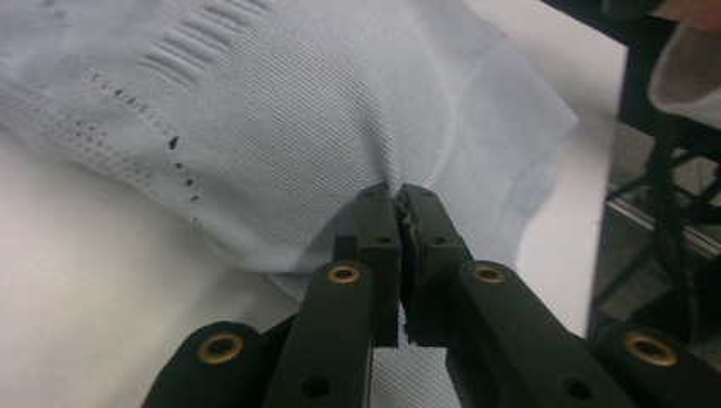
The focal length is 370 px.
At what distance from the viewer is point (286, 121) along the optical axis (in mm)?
106

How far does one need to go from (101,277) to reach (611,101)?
31.6 cm

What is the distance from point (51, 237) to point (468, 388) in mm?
150

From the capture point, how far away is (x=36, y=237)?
133mm

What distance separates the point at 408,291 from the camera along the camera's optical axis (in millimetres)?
86

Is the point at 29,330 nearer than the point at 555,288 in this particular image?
Yes

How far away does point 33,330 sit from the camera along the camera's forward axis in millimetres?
118

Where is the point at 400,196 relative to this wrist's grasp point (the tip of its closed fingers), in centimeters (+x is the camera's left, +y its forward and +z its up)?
(-0.3, 0.3, 1.0)

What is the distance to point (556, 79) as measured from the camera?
258 millimetres

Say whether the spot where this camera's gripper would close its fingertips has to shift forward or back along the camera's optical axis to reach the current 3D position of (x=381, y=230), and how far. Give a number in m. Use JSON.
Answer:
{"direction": "back", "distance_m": 0.027}

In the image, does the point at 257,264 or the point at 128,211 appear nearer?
the point at 257,264

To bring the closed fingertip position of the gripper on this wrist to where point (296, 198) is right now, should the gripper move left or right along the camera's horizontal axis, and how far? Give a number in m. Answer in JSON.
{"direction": "left", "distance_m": 0.029}

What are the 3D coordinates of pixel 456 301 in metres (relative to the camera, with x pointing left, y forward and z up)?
(-0.019, 0.072, -0.019)

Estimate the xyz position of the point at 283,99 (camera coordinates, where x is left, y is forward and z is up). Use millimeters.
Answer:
(22, 106, 30)

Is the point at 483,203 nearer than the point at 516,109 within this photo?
Yes

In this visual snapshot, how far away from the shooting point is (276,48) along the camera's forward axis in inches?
4.15

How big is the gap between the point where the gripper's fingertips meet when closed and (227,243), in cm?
5.3

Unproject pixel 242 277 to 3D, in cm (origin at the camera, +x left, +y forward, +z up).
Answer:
(4.5, 13.9, -2.8)

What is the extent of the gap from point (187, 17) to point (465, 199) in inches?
4.51

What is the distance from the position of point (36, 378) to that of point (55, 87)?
0.09m

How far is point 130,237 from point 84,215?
2.0 centimetres

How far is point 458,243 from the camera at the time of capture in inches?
3.19

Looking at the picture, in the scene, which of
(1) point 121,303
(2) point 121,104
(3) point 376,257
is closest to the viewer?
(3) point 376,257

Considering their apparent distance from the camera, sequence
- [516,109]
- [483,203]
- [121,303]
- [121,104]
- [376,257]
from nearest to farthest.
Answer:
[376,257] < [121,104] < [121,303] < [483,203] < [516,109]

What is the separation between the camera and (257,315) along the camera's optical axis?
0.13m

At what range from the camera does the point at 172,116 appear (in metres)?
0.11

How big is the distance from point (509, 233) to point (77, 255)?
0.584 ft
